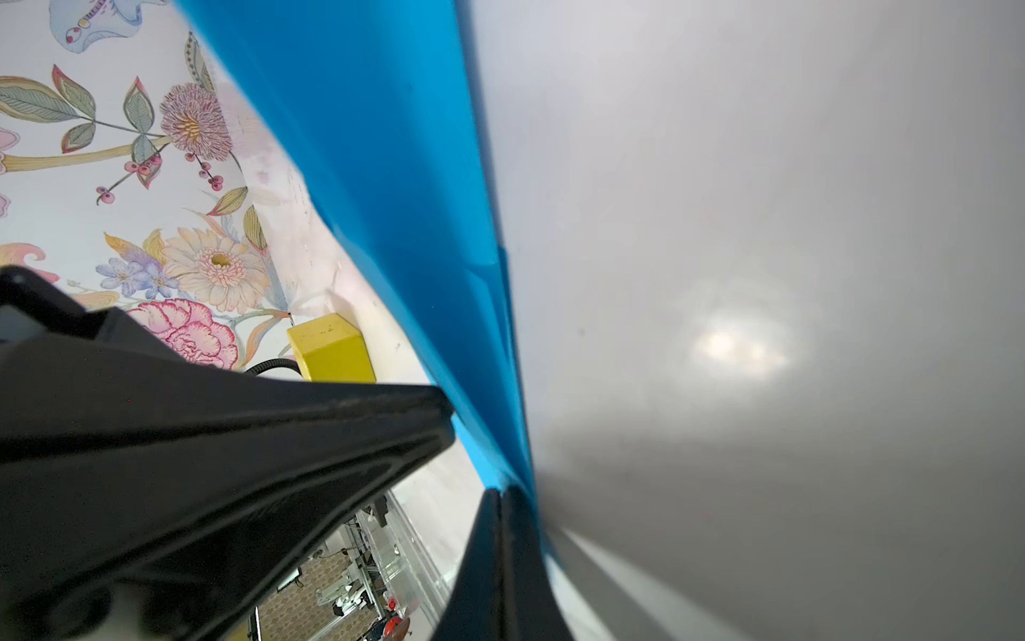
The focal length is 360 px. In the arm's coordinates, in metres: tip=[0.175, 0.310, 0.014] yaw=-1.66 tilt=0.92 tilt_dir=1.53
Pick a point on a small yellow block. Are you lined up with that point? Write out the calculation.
Small yellow block: pixel (329, 345)
Where the gripper would land, going straight down: (512, 495)
Offset right in the image ≈ -0.125 m
Offset up in the image ≈ -0.016 m (measured in the arm's xy plane; from this camera angle, the point appears above the landing spot)
Image right, in the arm's axes = (cos(yaw), sin(yaw)) = (cos(-1.66), sin(-1.66)) = (-0.089, -0.996)
Image up, in the arm's axes = (-sin(yaw), cos(yaw)) = (0.996, -0.089)
Move = offset right × image right + offset up × image up = -0.125 × (-0.089, -0.996) + (-0.016) × (0.996, -0.089) = (-0.005, 0.126) m
Target = tip + move = (0.175, 0.310) + (-0.005, 0.126) = (0.170, 0.436) m
Distance to move = √((-0.005)² + 0.126²) = 0.126 m
Lined up (within 0.02 m)? 0.126 ≥ 0.02, so no
